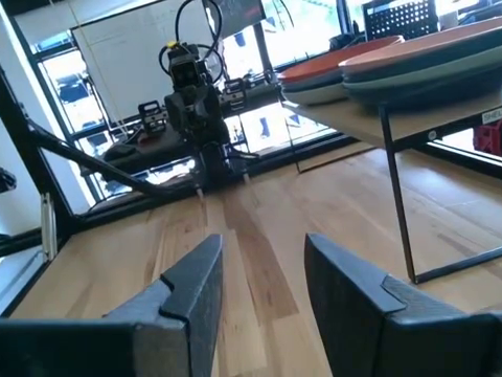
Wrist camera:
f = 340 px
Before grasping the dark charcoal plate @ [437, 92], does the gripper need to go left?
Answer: No
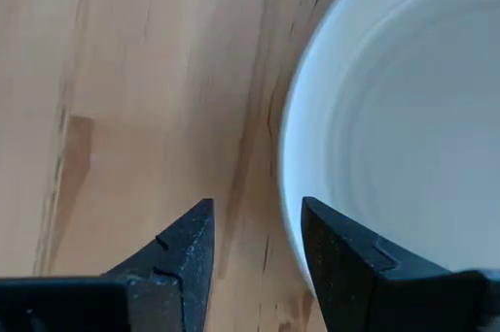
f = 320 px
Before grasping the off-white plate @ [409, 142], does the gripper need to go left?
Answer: No
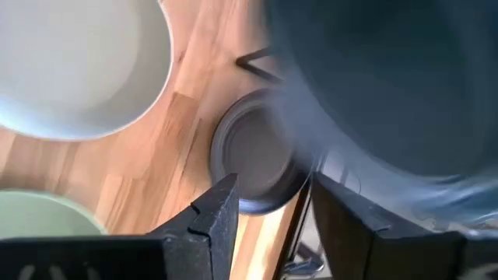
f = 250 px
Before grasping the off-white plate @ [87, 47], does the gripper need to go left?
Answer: Yes
